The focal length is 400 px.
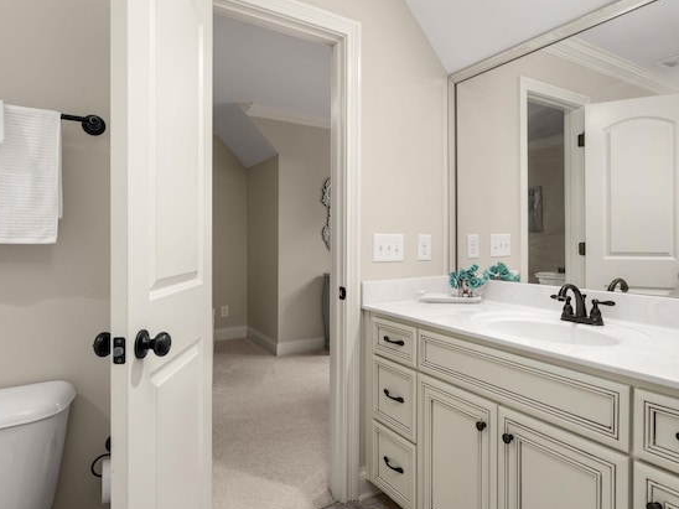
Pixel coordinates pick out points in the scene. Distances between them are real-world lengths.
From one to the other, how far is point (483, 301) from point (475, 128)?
34.7 inches

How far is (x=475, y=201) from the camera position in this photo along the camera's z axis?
79.3 inches

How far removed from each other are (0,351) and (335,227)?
47.7 inches

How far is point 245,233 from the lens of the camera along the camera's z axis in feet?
16.1

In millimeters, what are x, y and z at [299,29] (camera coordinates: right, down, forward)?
(-168, -955, 1697)

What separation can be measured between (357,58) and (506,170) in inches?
34.5

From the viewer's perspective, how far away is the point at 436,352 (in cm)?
142

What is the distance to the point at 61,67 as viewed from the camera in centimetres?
127

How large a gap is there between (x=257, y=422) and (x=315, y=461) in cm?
61

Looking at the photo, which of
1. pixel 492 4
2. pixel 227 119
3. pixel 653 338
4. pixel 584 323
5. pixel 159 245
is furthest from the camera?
pixel 227 119

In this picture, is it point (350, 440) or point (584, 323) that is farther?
point (350, 440)

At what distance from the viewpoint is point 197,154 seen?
124 cm

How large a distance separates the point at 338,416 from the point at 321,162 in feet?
10.1

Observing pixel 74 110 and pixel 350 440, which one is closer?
pixel 74 110

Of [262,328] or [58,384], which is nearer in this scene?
[58,384]

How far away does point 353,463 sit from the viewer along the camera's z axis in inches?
70.8

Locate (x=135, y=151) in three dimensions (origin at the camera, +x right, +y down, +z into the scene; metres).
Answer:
(-0.42, -0.22, 0.86)

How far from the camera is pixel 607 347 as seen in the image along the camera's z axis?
1.05m

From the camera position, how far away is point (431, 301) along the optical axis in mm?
1817

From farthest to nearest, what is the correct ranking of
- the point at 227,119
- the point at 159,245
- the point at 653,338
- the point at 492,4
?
1. the point at 227,119
2. the point at 492,4
3. the point at 653,338
4. the point at 159,245

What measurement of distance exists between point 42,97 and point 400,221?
1.41 m

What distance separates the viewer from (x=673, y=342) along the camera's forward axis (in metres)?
1.10

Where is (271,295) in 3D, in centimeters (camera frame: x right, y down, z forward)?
(-71, 44, 431)
